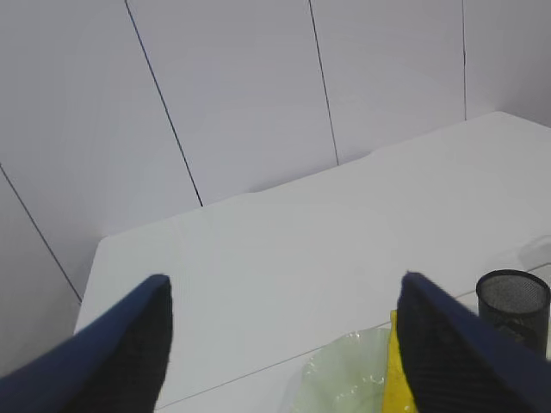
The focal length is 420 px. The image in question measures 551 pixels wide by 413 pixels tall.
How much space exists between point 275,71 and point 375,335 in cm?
68.4

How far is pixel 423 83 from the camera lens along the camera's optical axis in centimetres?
116.2

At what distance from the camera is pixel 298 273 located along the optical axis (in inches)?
32.68

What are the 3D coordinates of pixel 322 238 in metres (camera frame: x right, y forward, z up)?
(0.099, 0.911, -0.099)

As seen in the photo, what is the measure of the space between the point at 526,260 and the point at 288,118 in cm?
62.7

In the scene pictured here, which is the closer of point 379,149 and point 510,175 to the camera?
point 510,175

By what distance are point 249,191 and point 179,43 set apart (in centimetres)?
42.3

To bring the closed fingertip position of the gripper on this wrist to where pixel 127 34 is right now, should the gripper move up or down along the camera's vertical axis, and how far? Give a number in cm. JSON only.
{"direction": "up", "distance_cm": 37.4}

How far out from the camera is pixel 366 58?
1086mm

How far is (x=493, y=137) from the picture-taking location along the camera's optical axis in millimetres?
1133

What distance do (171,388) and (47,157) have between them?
638 millimetres

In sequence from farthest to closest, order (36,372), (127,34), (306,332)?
(127,34), (306,332), (36,372)

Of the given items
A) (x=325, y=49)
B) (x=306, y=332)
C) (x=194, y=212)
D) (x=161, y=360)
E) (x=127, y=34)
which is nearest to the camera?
(x=161, y=360)

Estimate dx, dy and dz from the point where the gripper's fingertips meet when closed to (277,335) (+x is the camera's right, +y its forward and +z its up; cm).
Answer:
(0.0, 58.2, -20.5)

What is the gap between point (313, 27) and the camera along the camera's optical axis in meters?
1.019

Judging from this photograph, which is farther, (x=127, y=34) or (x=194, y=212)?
(x=194, y=212)

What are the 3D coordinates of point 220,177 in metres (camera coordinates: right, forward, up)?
(-0.149, 1.138, 0.040)

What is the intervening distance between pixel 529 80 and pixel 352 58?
56.6cm

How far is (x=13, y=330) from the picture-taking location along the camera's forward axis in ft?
3.852

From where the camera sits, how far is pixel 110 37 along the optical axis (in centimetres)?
91.9

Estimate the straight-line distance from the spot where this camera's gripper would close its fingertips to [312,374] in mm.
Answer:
487

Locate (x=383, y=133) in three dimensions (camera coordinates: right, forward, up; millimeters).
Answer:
(304, 1202, 167)

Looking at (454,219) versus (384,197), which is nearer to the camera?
(454,219)

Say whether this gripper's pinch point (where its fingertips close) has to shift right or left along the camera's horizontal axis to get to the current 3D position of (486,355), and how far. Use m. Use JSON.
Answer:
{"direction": "right", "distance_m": 0.036}

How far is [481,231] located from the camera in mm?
816

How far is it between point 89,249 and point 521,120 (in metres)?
1.234

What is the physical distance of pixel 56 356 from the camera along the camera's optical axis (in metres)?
0.078
